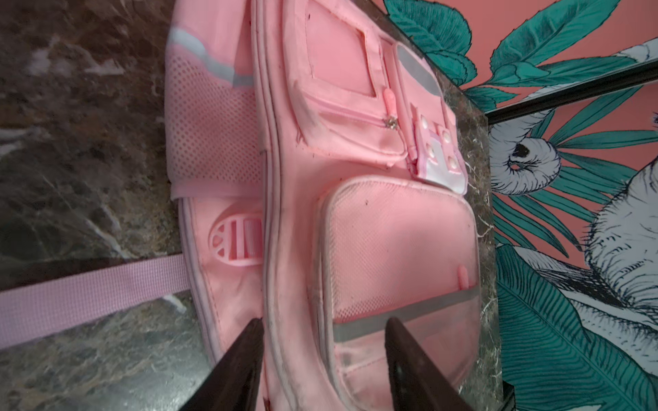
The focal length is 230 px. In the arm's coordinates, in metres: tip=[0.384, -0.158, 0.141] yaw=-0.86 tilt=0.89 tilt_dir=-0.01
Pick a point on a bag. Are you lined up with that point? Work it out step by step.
Bag: at (355, 117)
Going straight down, the gripper lands at: (271, 308)
Offset right in the image: about 0.068 m
Offset up in the image: about 0.125 m
Image right, in the arm's axes = (cos(yaw), sin(yaw)) = (cos(-0.86), sin(-0.86)) = (0.652, -0.758)
Image up, in the arm's axes = (-sin(yaw), cos(yaw)) = (0.758, 0.652)
Move = offset right * image right + offset up * image up = 0.068 * (0.652, -0.758) + 0.125 * (0.758, 0.652) = (0.139, 0.030) m
Target = tip + move = (0.384, -0.158) + (0.139, 0.030) = (0.523, -0.128) m
Length of the move = sqrt(0.139^2 + 0.030^2) = 0.142 m
Lined up (within 0.02 m)? 0.142 >= 0.02, so no
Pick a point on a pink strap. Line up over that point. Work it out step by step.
Pink strap: at (89, 302)
Going straight down, the gripper lands at: (271, 308)
Offset right in the image: about -0.079 m
Offset up in the image: about -0.001 m
Image right, in the arm's axes = (cos(yaw), sin(yaw)) = (cos(-0.86), sin(-0.86)) = (0.652, -0.758)
Image up, in the arm's axes = (-sin(yaw), cos(yaw)) = (0.758, 0.652)
Move = offset right * image right + offset up * image up = -0.079 * (0.652, -0.758) + (-0.001) * (0.758, 0.652) = (-0.052, 0.059) m
Target = tip + move = (0.384, -0.158) + (-0.052, 0.059) = (0.332, -0.099) m
Length of the move = sqrt((-0.052)^2 + 0.059^2) = 0.079 m
Lined up before the move (within 0.02 m)? 0.079 >= 0.02, so no
